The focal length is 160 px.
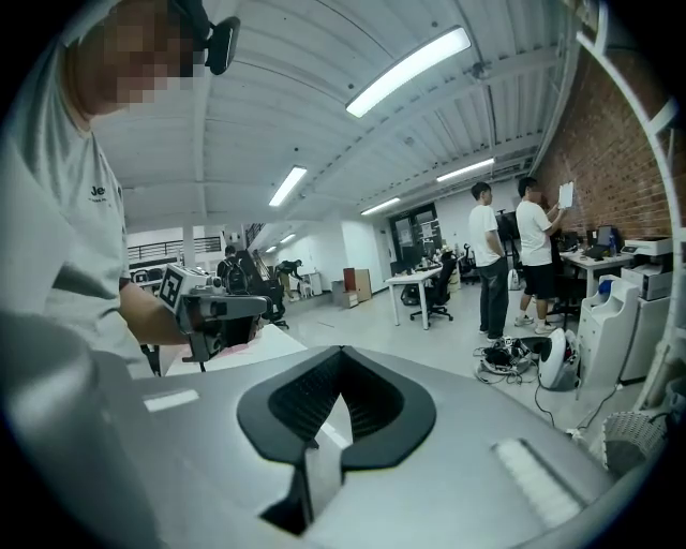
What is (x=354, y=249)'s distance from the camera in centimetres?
453.0

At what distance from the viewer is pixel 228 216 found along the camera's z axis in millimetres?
3350

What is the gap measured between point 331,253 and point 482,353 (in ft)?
13.669

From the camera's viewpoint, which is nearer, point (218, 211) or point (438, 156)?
point (438, 156)

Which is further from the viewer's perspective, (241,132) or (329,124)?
(329,124)

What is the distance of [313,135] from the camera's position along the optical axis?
1791 millimetres

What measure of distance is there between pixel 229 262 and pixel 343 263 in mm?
2852

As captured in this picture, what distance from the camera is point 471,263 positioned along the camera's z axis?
12.527 ft

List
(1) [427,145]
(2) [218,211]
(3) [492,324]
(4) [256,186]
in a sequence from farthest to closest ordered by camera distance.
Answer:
(2) [218,211] > (4) [256,186] > (1) [427,145] > (3) [492,324]

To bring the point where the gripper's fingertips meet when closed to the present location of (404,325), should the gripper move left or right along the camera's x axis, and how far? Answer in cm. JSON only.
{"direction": "right", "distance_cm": 95.3}

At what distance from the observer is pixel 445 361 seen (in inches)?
51.83

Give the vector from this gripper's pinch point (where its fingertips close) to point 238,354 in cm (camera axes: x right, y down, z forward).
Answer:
(-53.7, 39.1, 59.5)

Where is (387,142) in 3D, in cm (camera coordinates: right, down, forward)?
(68.0, -197.0, 212.2)

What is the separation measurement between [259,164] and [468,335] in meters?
3.725

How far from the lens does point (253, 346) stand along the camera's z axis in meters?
0.787

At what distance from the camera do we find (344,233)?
437.9cm

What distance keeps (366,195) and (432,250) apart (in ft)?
7.351

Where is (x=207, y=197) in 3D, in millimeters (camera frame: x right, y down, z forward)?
(-2611, -1358, 2444)

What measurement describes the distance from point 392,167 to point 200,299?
362.9 centimetres

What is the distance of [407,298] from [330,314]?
177.2 cm

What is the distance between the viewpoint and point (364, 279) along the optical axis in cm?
442.0

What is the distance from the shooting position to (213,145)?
1405 mm

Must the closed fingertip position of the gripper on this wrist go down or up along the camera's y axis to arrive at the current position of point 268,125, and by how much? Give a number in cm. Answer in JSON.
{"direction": "up", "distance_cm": 172.6}

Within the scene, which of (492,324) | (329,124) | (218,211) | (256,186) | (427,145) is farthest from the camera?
(218,211)

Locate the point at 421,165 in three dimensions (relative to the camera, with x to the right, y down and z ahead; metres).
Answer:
(1.632, -2.156, 2.894)

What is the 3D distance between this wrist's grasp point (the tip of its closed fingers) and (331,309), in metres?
4.196

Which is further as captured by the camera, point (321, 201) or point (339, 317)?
point (321, 201)
